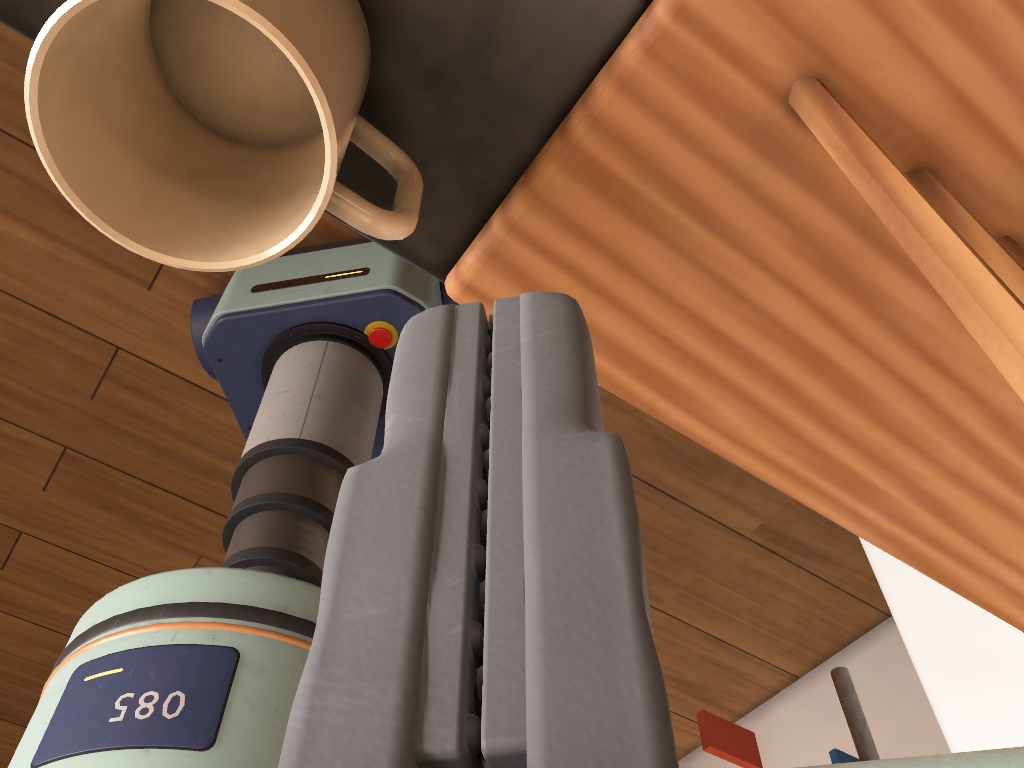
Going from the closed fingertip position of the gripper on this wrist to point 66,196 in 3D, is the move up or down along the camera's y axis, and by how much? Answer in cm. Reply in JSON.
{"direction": "up", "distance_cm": 4.5}

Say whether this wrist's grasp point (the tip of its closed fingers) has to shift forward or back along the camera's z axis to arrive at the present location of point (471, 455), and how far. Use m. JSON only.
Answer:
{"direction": "back", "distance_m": 0.048}

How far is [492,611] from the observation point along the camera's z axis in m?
0.070

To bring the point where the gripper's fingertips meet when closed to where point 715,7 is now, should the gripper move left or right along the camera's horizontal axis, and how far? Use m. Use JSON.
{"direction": "right", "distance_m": 0.083}

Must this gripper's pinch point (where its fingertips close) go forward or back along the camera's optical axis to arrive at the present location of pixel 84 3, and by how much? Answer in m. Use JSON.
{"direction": "forward", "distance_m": 0.133}

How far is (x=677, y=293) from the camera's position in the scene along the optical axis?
43.5 cm

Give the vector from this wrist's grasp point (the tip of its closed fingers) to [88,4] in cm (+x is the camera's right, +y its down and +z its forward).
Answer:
(-12.6, -9.5, 13.4)

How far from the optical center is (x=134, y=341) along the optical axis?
60.95 inches

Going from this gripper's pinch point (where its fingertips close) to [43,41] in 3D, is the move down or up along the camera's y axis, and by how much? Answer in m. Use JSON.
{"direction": "up", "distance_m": 0.086}

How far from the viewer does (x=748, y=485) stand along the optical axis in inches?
69.16

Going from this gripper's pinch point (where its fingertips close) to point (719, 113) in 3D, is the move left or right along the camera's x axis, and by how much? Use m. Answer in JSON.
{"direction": "right", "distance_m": 0.091}

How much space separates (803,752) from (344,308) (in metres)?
1.525

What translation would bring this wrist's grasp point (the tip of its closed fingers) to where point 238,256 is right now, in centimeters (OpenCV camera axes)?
(-9.7, -2.7, 18.8)

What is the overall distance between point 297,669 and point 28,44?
39.90 inches

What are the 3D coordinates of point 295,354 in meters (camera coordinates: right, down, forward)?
(-0.297, -0.040, 1.220)

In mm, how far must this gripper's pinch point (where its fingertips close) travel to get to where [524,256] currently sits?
292

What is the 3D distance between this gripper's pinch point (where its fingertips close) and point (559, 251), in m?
0.292

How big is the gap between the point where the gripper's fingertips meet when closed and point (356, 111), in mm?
236

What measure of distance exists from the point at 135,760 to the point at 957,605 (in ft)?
2.179

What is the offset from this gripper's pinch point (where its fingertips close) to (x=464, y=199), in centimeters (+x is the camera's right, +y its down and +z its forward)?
(-2.1, -6.9, 29.1)
